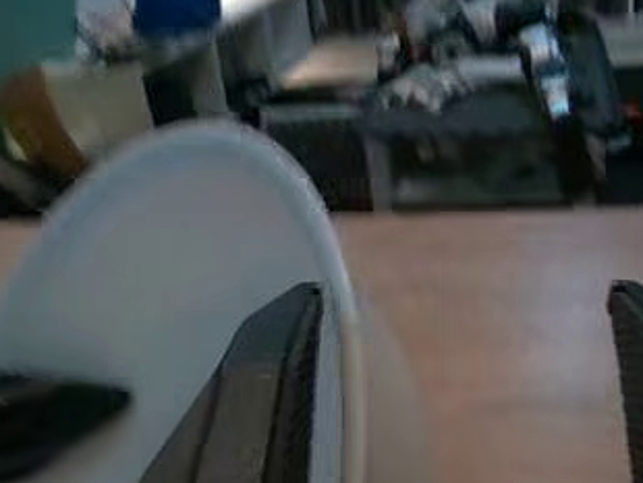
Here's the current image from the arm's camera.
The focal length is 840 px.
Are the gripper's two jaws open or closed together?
Open

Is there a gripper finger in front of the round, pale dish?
Yes, there is.

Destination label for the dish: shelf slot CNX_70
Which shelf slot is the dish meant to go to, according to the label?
Slot CNX_70

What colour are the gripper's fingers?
The gripper's fingers are black or dark grey.

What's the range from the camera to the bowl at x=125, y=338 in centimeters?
22.7 cm

